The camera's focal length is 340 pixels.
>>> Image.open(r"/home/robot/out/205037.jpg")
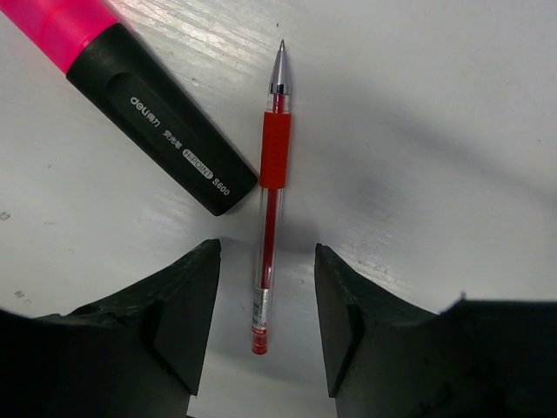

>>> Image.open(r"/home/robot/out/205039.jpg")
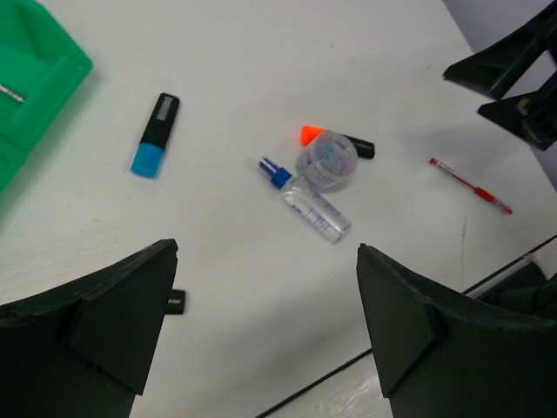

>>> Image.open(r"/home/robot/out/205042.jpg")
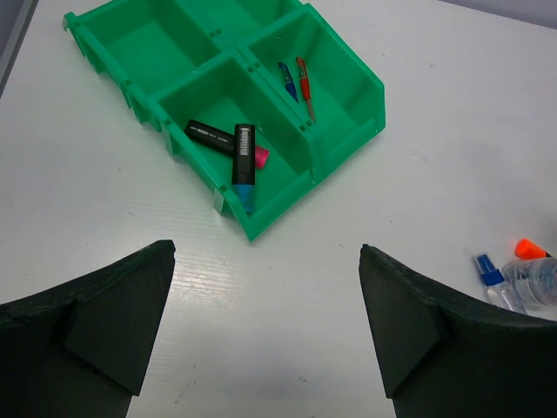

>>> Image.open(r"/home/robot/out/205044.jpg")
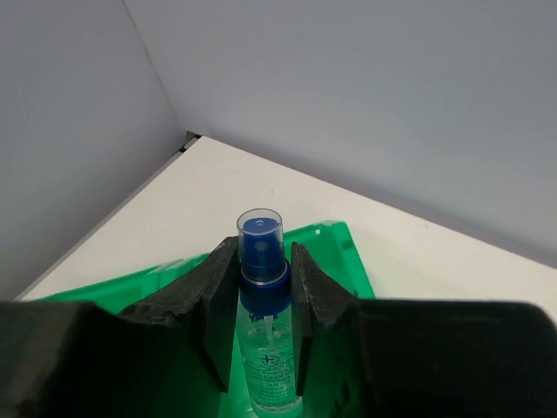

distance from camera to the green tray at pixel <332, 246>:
22.4 centimetres.
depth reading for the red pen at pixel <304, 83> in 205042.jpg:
47.0 centimetres.
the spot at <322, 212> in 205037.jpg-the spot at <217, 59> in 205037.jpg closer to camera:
The spot at <217, 59> in 205037.jpg.
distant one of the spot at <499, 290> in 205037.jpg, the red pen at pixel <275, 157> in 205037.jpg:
The spot at <499, 290> in 205037.jpg.
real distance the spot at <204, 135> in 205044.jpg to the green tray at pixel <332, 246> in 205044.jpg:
29.4 centimetres.
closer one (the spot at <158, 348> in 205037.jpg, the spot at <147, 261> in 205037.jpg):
The spot at <158, 348> in 205037.jpg.
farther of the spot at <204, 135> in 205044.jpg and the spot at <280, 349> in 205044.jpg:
The spot at <204, 135> in 205044.jpg.
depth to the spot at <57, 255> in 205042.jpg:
36.6 centimetres.
